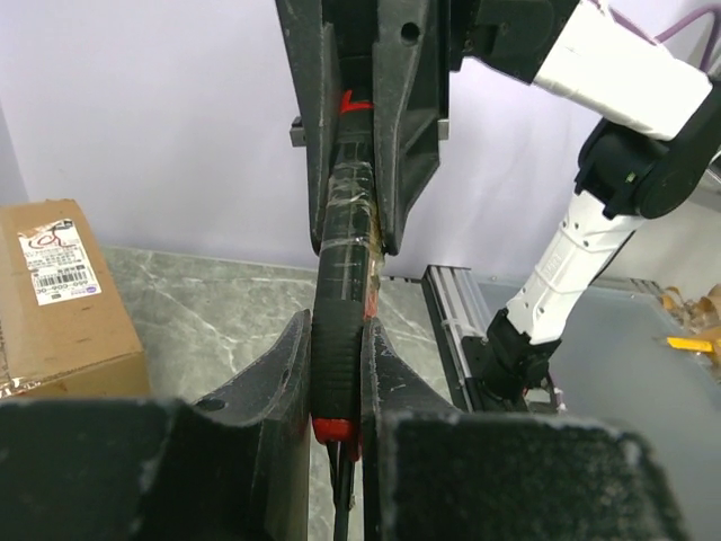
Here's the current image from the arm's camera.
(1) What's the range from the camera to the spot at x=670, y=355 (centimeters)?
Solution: 84.1 cm
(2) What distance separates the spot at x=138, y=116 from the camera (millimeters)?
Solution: 655 mm
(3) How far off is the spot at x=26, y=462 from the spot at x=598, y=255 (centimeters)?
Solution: 53.4 cm
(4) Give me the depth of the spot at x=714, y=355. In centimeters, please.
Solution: 86.2 cm
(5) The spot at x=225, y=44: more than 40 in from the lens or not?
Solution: No
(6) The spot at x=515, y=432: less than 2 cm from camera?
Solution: No
